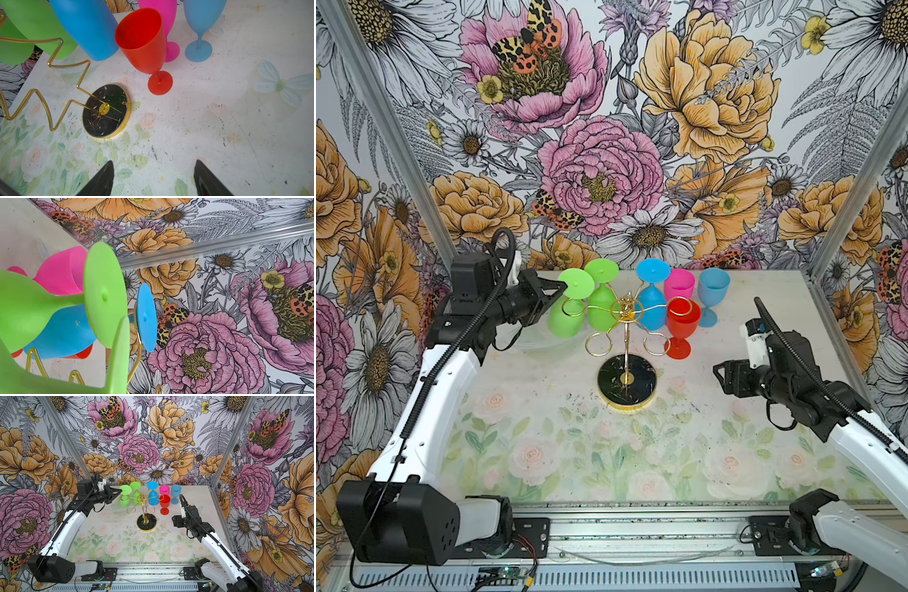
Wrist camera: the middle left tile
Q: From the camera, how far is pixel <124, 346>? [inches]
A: 4.4 inches.
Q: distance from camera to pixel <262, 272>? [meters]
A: 0.869 meters.
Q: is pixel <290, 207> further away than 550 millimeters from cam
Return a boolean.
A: True
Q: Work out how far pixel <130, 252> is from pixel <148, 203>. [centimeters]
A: 28.7 centimeters.
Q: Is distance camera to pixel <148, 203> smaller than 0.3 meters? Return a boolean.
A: False
